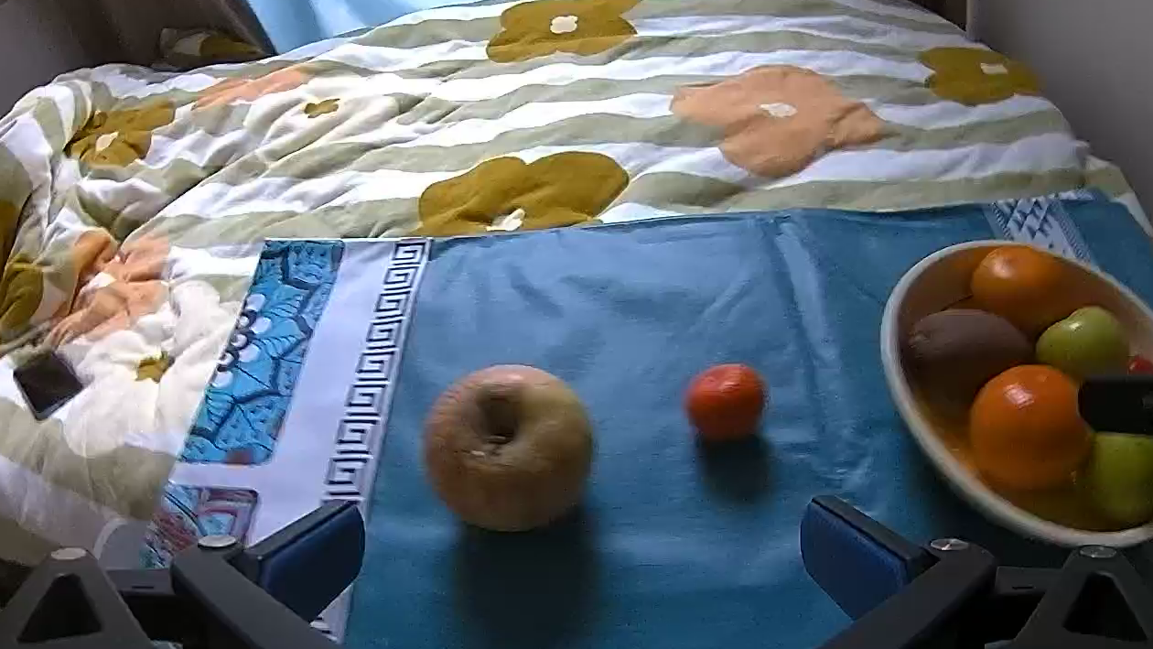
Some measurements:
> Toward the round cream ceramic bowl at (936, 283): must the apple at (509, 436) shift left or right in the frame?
right
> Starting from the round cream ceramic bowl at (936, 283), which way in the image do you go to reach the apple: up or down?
down
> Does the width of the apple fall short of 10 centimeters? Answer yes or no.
yes
